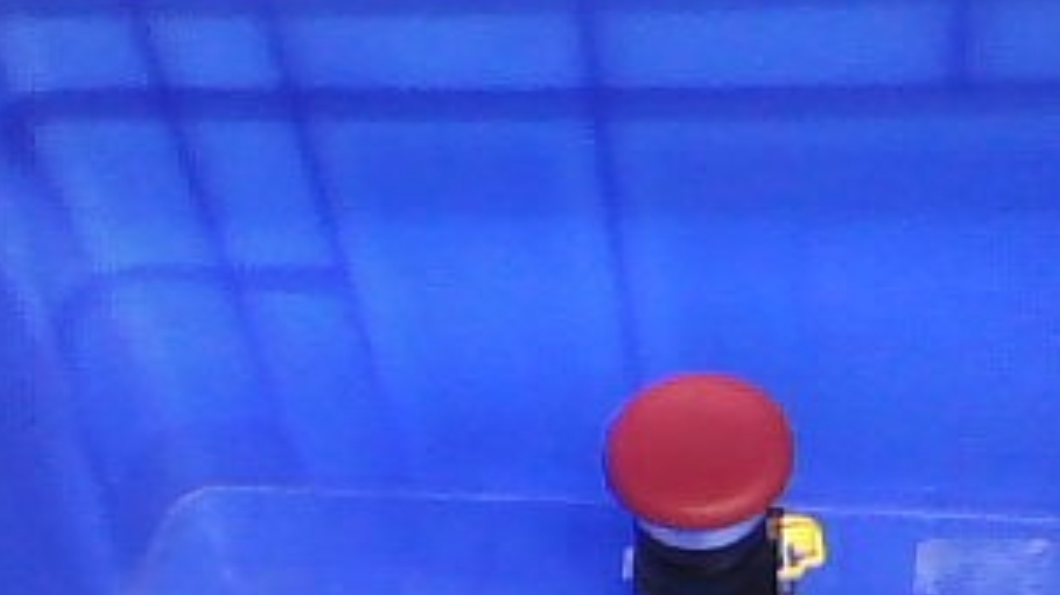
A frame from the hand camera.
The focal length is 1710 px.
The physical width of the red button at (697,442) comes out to 1.4 inches.
